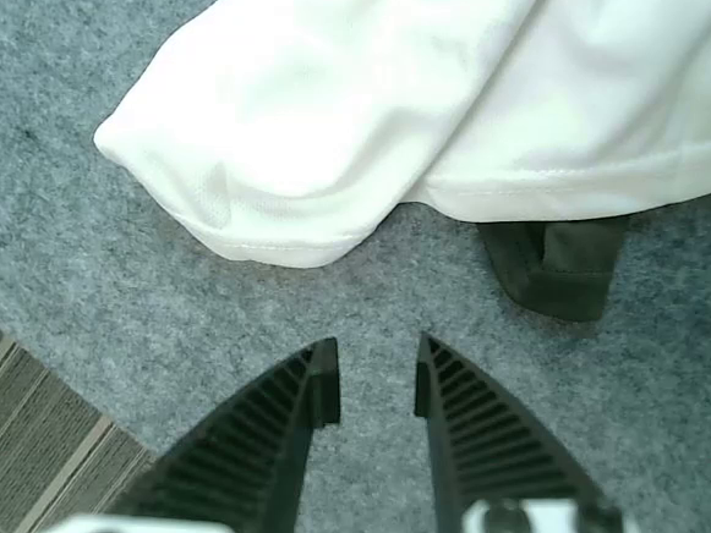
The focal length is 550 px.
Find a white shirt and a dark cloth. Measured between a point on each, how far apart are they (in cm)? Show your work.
White shirt: pixel (446, 76), depth ≈ 15.5 cm
Dark cloth: pixel (554, 268), depth ≈ 18.6 cm
Offset across the image ≈ 6.8 cm
Depth offset = 18.6 - 15.5 = 3.1 cm
Distance = sqrt(offset across the image^2 + depth offset^2) = sqrt(6.8^2 + 3.1^2) = 7.5 cm
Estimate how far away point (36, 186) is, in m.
0.22
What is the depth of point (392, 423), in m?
0.21
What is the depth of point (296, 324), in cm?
21.5
